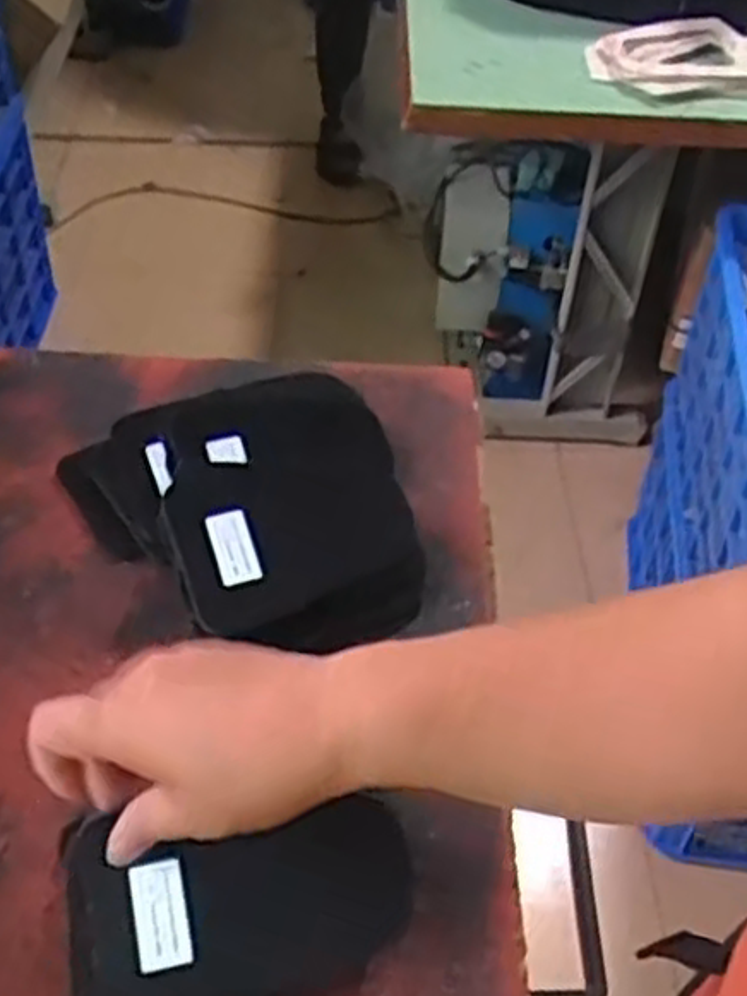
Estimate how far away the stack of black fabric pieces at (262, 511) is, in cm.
64.0
